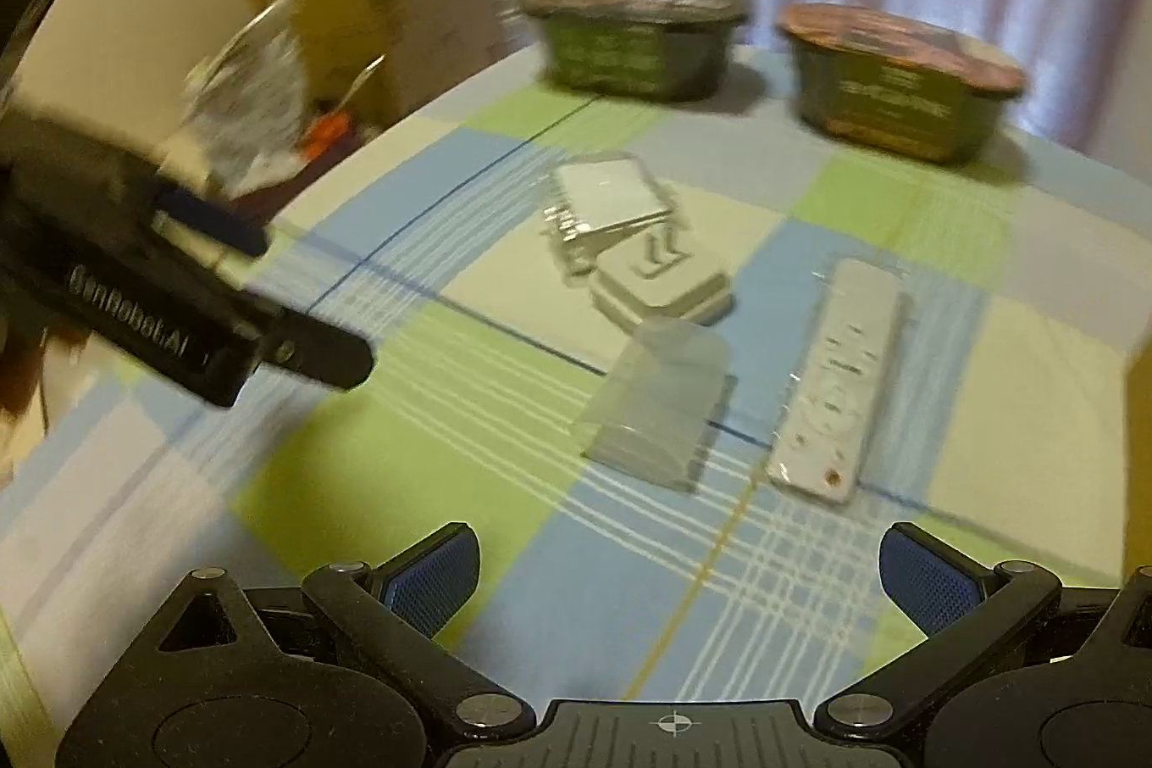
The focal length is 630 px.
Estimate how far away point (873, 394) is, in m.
0.295
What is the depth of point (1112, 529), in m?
0.250
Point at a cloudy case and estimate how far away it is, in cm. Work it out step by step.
Location: (655, 409)
Edge pixels: (606, 378), (714, 419)
Span in pixels = √((714 - 606)² + (419 - 378)²) = 116 px
Actual span ≈ 5.4 cm
Depth = focal length · actual span / span in pixels = 630 · 5.4 / 116 = 29.3 cm
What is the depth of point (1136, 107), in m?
0.860
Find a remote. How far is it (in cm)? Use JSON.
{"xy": [837, 375], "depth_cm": 30.1}
